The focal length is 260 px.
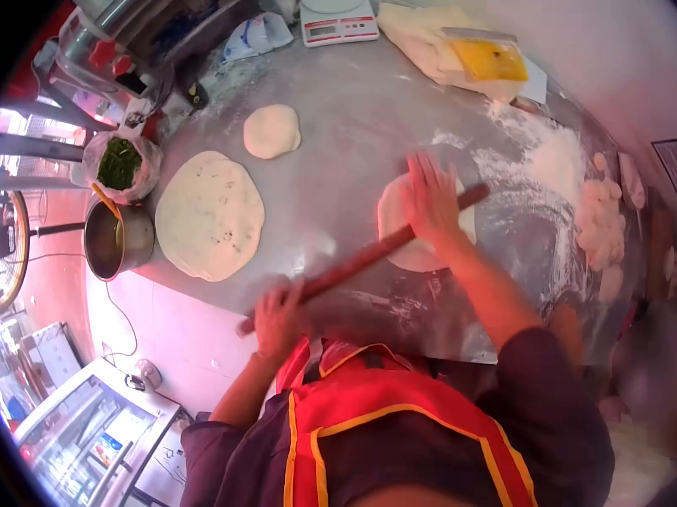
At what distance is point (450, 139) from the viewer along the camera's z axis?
1.431 feet

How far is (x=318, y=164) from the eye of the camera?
0.434 m

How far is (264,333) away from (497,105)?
65.4cm

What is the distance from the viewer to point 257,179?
1.433 feet

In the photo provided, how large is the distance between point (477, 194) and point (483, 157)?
89 mm

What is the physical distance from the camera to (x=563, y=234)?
0.470m

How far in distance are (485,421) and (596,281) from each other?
710 millimetres

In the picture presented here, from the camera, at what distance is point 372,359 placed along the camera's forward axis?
0.447m

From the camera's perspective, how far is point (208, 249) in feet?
1.439

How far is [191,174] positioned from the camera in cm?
42.9

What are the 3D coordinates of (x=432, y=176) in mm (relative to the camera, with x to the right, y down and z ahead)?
(153, -128, 397)

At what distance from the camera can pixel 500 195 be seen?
455mm

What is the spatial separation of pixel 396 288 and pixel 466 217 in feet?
0.639

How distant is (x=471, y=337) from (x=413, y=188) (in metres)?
0.361

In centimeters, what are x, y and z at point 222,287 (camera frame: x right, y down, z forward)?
(-22.1, 6.2, 45.8)

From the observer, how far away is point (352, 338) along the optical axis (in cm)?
50.9

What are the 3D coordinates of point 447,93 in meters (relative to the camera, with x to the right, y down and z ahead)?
(0.213, -0.333, 0.424)
